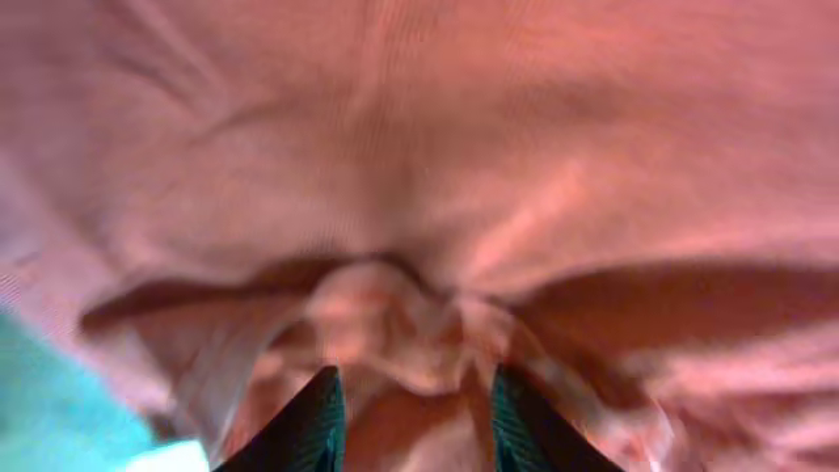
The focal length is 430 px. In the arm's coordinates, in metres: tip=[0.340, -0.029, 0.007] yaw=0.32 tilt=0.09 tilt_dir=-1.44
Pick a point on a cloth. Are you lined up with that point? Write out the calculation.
Cloth: pixel (412, 190)
Going straight down, the gripper lands at: (418, 343)
Error right in the image ≈ -0.001 m
Error up in the image ≈ 0.040 m
Image right, in the arm's axes = (cos(yaw), sin(yaw)) = (cos(0.32), sin(0.32)) = (0.949, 0.315)
Image up, in the arm's axes = (-sin(yaw), cos(yaw)) = (-0.315, 0.949)
Move = error right × image right + error up × image up = -0.001 × (0.949, 0.315) + 0.040 × (-0.315, 0.949) = (-0.014, 0.038) m
Goal = tip + move = (0.340, -0.029) + (-0.014, 0.038) = (0.326, 0.009) m
Distance to move = √((-0.014)² + 0.038²) = 0.040 m
Lined up (within 0.02 m)? 0.040 ≥ 0.02, so no
